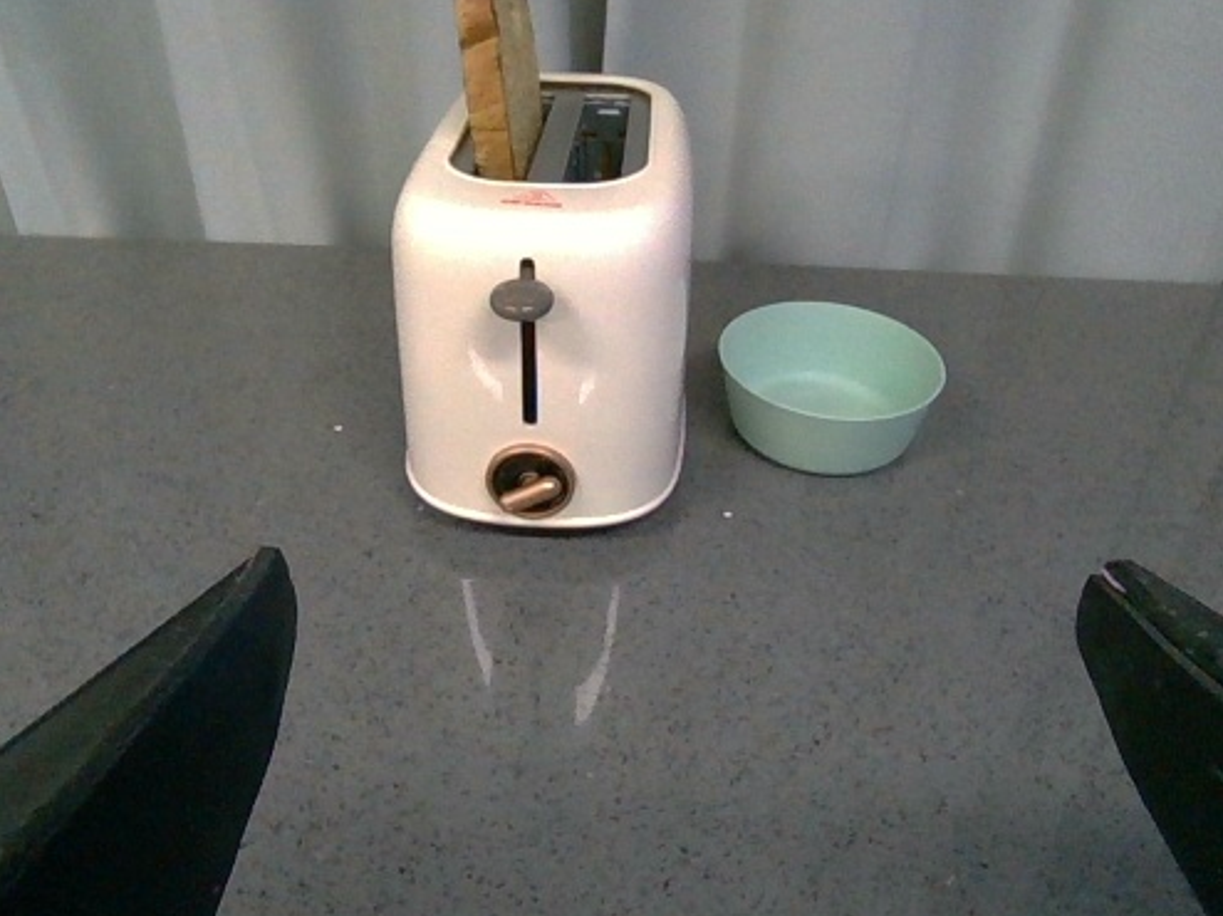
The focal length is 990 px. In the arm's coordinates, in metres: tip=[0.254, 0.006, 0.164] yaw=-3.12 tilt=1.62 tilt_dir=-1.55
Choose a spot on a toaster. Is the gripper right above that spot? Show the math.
Toaster: at (538, 283)
Spot straight below the gripper: below the image
Offset right in the image ≈ -0.024 m
Offset up in the image ≈ 0.271 m
Image right, in the arm's axes = (cos(yaw), sin(yaw)) = (cos(-3.12), sin(-3.12)) = (-1.000, -0.022)
Image up, in the arm's axes = (-sin(yaw), cos(yaw)) = (0.022, -1.000)
Move = offset right · image right + offset up · image up = -0.024 · (-1.000, -0.022) + 0.271 · (0.022, -1.000) = (0.030, -0.270) m
Goal = tip + move = (0.254, 0.006) + (0.030, -0.270) = (0.284, -0.264) m
Distance to move = √(0.030² + (-0.270)²) = 0.272 m
Lined up (within 0.02 m)? 0.272 ≥ 0.02, so no
